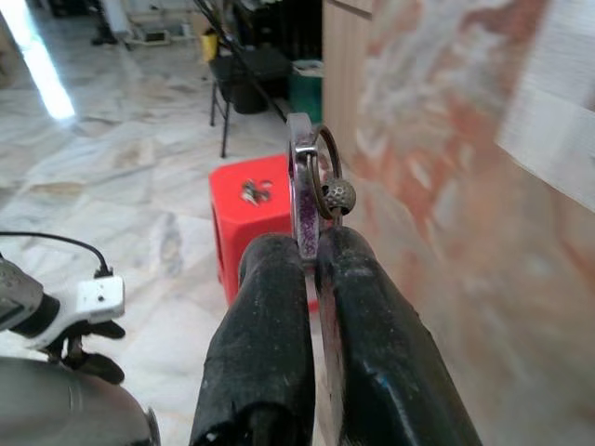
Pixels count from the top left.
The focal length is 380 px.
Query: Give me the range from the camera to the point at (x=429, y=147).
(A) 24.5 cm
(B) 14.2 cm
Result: (A) 24.5 cm
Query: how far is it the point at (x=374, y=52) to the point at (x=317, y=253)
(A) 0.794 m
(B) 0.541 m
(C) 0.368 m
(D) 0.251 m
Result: (D) 0.251 m
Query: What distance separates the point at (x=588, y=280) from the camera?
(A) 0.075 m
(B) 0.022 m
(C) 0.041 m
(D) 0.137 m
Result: (D) 0.137 m
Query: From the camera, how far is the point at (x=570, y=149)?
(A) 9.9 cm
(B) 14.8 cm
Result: (B) 14.8 cm
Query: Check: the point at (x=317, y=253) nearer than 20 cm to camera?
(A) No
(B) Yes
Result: (B) Yes
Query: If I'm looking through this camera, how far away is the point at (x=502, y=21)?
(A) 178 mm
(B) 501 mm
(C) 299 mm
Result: (A) 178 mm
